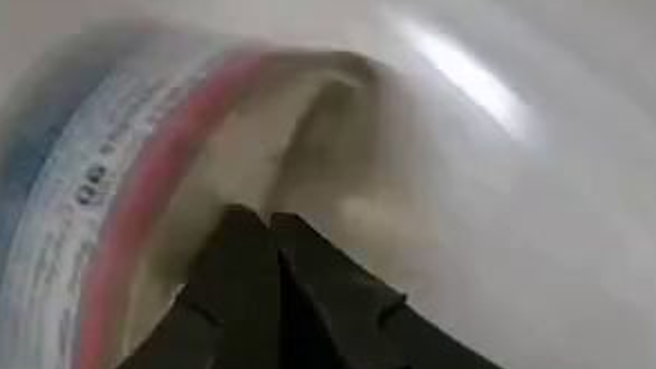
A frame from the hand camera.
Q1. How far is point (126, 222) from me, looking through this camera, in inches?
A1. That's 4.2 inches.

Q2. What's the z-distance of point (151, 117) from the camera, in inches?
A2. 4.3 inches from the camera.

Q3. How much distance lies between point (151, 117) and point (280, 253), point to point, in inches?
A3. Just about 1.3 inches.

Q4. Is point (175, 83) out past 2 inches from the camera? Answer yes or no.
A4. Yes.

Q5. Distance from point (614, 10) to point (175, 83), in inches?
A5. About 4.6 inches apart.

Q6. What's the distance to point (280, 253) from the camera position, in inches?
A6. Roughly 3.5 inches.

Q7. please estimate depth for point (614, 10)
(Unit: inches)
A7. Around 7.1 inches.

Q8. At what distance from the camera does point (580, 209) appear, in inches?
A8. Depth: 7.0 inches.

